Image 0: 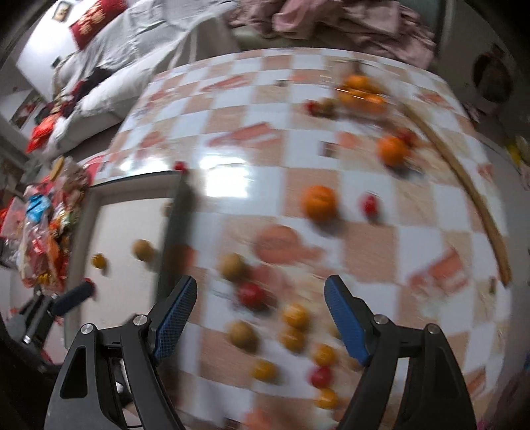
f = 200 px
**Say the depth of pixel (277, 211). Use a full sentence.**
Pixel (277, 211) is at a depth of 21.6 centimetres.

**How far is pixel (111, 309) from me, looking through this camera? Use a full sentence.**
The z-distance from the camera to pixel (111, 309) is 20.8 centimetres.

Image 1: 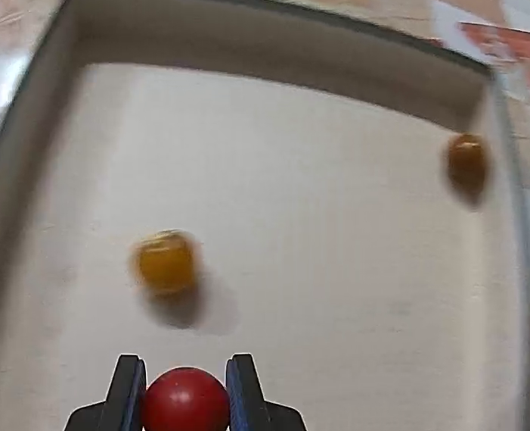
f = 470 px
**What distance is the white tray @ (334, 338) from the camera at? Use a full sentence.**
The distance between the lens and the white tray @ (334, 338) is 17.1 centimetres.

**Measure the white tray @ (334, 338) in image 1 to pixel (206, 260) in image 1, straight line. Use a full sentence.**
The distance of the white tray @ (334, 338) in image 1 from pixel (206, 260) in image 1 is about 5.7 centimetres.

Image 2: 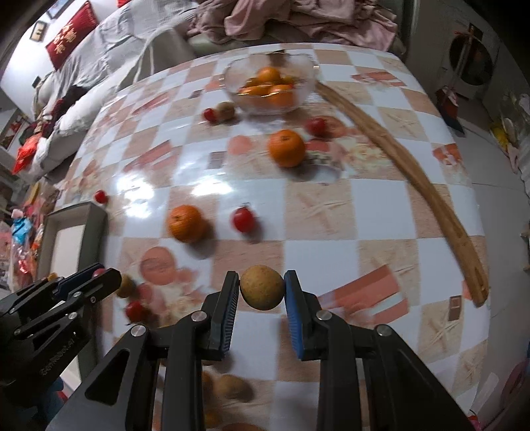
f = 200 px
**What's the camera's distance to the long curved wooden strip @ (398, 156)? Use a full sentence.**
The range from the camera to the long curved wooden strip @ (398, 156) is 17.1 centimetres.

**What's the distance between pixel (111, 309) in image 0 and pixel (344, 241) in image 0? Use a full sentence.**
The 3D distance between pixel (111, 309) in image 0 and pixel (344, 241) in image 0 comes to 30.5 centimetres.

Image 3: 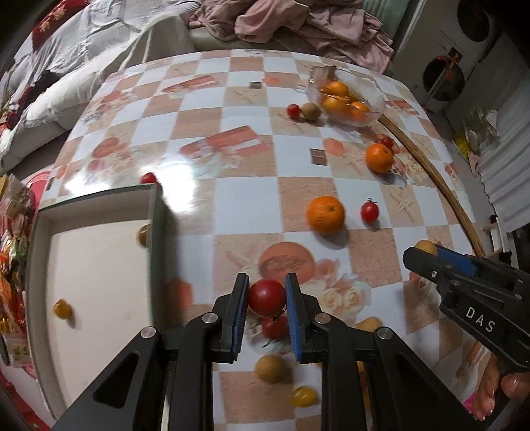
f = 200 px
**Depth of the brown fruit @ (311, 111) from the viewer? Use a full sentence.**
The camera is separated from the brown fruit @ (311, 111) by 23.9 centimetres.

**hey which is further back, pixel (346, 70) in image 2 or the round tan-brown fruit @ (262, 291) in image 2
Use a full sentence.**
As for pixel (346, 70) in image 2 and the round tan-brown fruit @ (262, 291) in image 2, the farther away is pixel (346, 70) in image 2.

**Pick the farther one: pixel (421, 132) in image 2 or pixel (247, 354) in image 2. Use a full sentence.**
Out of pixel (421, 132) in image 2 and pixel (247, 354) in image 2, the one further from the camera is pixel (421, 132) in image 2.

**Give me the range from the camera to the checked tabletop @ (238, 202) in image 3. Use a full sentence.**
The checked tabletop @ (238, 202) in image 3 is at a depth of 20.1 centimetres.

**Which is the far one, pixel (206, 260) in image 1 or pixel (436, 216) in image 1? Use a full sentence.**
Comparing pixel (206, 260) in image 1 with pixel (436, 216) in image 1, the object at greater depth is pixel (436, 216) in image 1.

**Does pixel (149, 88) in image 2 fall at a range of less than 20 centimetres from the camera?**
no

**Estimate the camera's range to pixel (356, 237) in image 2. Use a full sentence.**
The distance between the lens and pixel (356, 237) in image 2 is 16.6 centimetres.

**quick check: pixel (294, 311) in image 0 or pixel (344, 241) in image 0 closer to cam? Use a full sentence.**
Of the two, pixel (294, 311) in image 0 and pixel (344, 241) in image 0, the one nearest the camera is pixel (294, 311) in image 0.

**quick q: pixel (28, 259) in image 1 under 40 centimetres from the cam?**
yes

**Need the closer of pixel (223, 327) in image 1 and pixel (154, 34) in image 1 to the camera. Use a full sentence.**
Looking at pixel (223, 327) in image 1 and pixel (154, 34) in image 1, the camera sits closer to pixel (223, 327) in image 1.

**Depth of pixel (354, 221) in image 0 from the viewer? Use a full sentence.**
Along the camera's viewing axis, pixel (354, 221) in image 0 is 19.7 centimetres out.

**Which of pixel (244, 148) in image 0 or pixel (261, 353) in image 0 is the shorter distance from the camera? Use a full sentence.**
From the camera's viewpoint, the closer of pixel (244, 148) in image 0 and pixel (261, 353) in image 0 is pixel (261, 353) in image 0.

